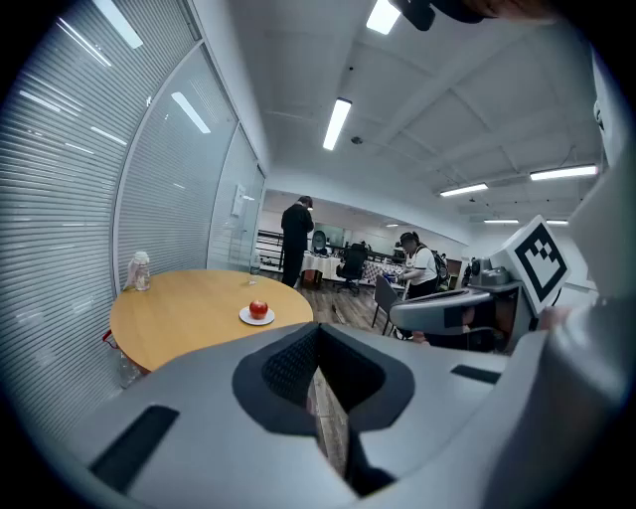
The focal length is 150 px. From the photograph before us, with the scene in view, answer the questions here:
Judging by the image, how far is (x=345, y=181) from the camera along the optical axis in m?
3.604

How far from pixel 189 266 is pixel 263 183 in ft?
8.917

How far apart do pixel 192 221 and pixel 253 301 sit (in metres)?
1.100

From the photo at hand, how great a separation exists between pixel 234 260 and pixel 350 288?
8.250 feet

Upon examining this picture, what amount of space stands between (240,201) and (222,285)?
1.782m

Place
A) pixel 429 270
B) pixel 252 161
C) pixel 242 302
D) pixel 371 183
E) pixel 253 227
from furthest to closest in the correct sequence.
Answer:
pixel 371 183
pixel 253 227
pixel 252 161
pixel 429 270
pixel 242 302

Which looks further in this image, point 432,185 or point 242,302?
point 432,185

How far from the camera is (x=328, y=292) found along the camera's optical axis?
307.7cm

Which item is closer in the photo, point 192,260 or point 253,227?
point 192,260

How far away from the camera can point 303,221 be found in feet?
7.940

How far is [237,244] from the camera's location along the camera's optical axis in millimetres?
2330

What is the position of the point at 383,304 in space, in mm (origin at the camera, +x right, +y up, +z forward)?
(792, -634, 1704)

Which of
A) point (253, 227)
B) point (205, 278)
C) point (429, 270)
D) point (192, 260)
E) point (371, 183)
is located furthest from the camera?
point (371, 183)

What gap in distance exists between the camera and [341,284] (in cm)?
381.9

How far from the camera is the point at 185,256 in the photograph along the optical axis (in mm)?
1066

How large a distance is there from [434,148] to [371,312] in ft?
12.474

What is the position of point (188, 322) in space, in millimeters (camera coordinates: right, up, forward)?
(-482, -258, 423)

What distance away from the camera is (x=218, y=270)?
40.59 inches

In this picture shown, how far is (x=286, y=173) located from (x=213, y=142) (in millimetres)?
2509

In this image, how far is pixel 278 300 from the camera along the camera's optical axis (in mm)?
800

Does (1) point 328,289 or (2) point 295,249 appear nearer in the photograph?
(2) point 295,249

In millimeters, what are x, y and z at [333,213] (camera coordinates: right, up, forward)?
(461, 1233, 4527)

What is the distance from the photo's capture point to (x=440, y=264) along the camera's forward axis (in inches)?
61.32
